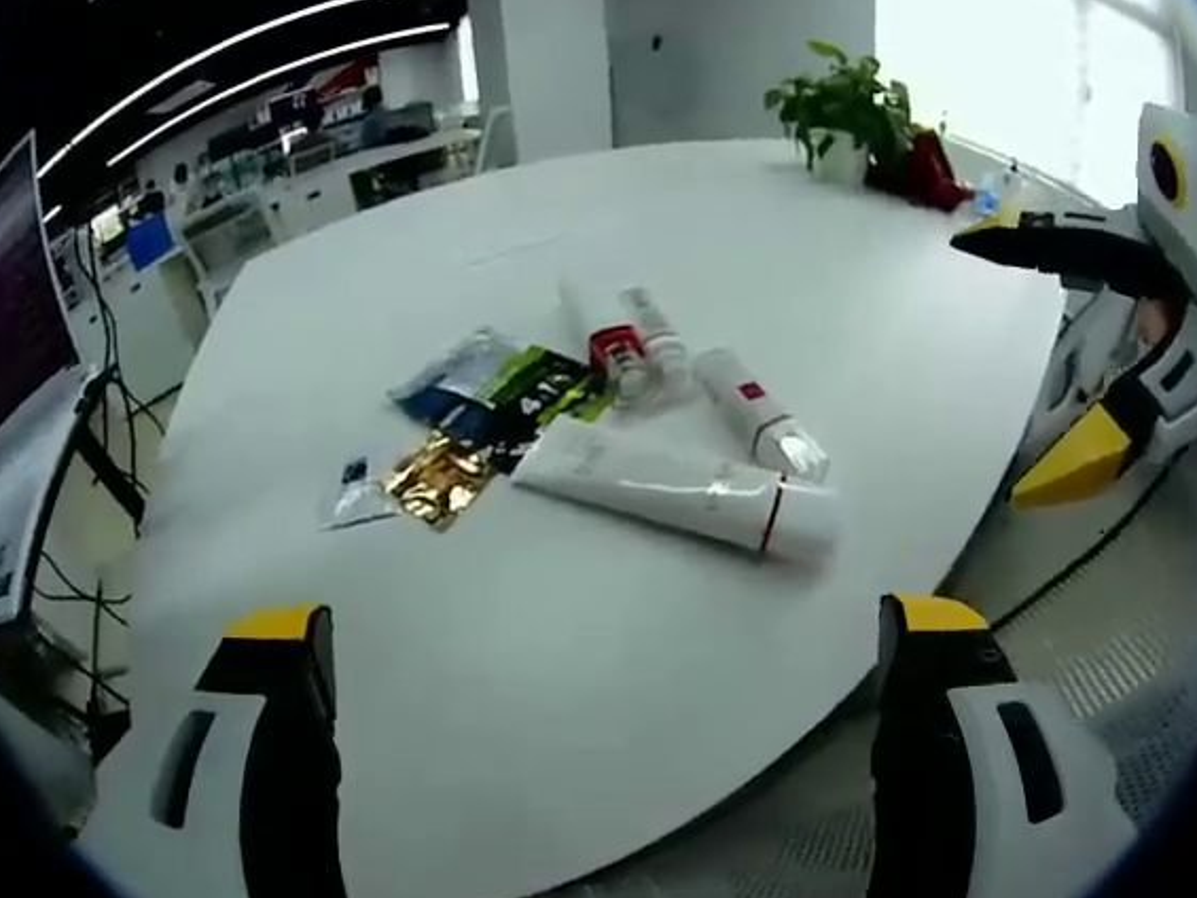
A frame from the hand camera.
(1) Were the photo printed and hung upside down on a wall, which of the white tube at pixel (744, 505) or the potted plant at pixel (846, 117) would be seen nearer the floor?
Solution: the potted plant
(2) Turning the camera which way, left or right, would succeed in moving the potted plant at pixel (846, 117) toward the centre of the frame?
Solution: right
